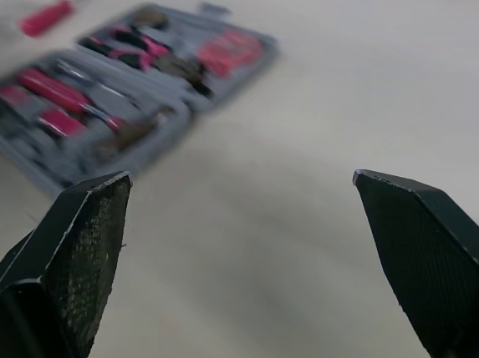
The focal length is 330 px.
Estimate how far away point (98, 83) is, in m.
0.304
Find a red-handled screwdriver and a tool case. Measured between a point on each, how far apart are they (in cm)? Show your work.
Red-handled screwdriver: at (41, 20), depth ≈ 41.5 cm
Tool case: at (158, 66), depth ≈ 30.5 cm
Difference in the image plane ≈ 19.4 cm
Depth difference = 41.5 - 30.5 = 11.0 cm
Straight-line distance = sqrt(difference in the image plane^2 + depth difference^2) = sqrt(19.4^2 + 11.0^2) = 22.3 cm
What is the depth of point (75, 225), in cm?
6.5
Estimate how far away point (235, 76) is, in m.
0.288
